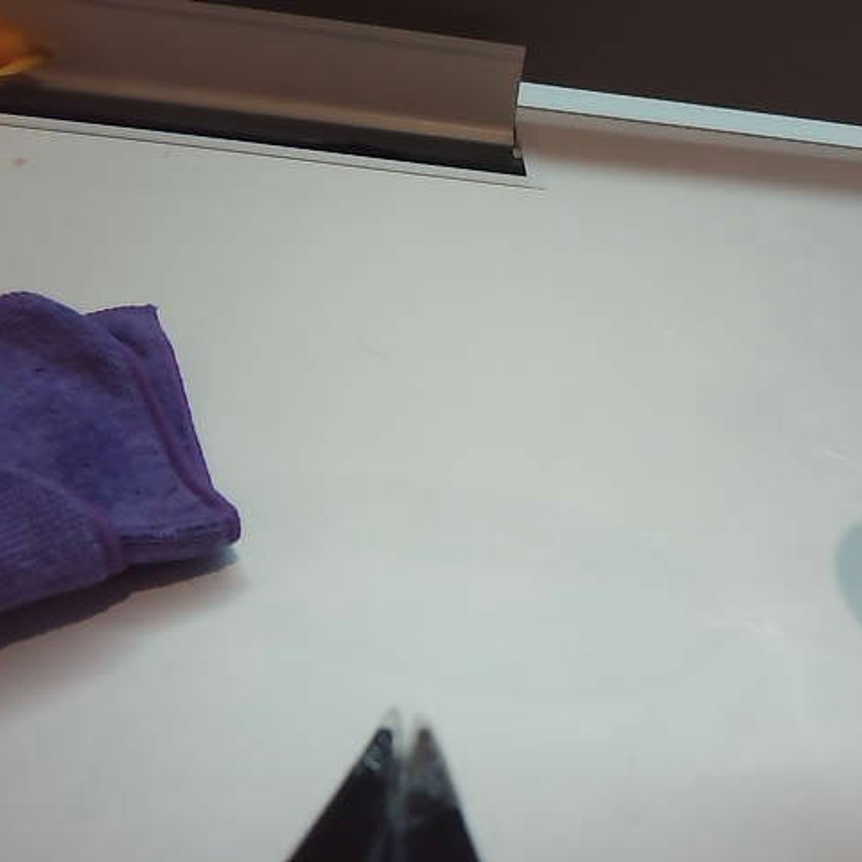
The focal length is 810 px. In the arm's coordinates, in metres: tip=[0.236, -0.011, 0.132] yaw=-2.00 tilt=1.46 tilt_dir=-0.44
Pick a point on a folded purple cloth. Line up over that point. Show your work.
Folded purple cloth: at (29, 451)
Spot straight below the gripper: below the picture
Error right in the picture ≈ -0.133 m
Error up in the picture ≈ 0.159 m
Picture right, in the arm's axes = (cos(yaw), sin(yaw)) = (cos(-2.00), sin(-2.00)) = (-0.416, -0.909)
Picture up, in the arm's axes = (-sin(yaw), cos(yaw)) = (0.909, -0.416)
Move = error right · picture right + error up · picture up = -0.133 · (-0.416, -0.909) + 0.159 · (0.909, -0.416) = (0.200, 0.055) m
Goal = tip + move = (0.236, -0.011) + (0.200, 0.055) = (0.436, 0.044) m
Length of the move = √(0.200² + 0.055²) = 0.207 m
Lined up before the move (within 0.02 m)? 0.207 ≥ 0.02, so no
